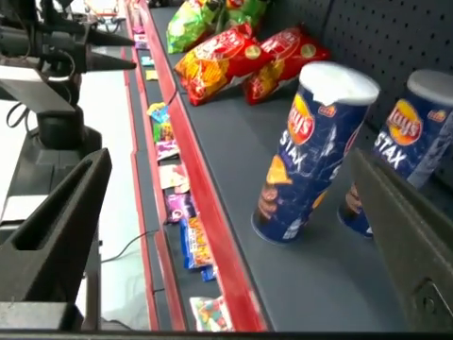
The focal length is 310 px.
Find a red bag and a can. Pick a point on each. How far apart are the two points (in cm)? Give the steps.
Red bag: pixel (294, 50), depth ≈ 65.9 cm
Can: pixel (336, 94), depth ≈ 25.2 cm
Gap in the image plane ≈ 21.2 cm
Depth gap = 65.9 - 25.2 = 40.7 cm
Straight-line distance = √(gap in the image plane² + depth gap²) = √(21.2² + 40.7²) = 45.9 cm
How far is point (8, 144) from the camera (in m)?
1.86
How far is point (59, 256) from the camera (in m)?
0.08
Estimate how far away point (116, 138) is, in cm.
196.6
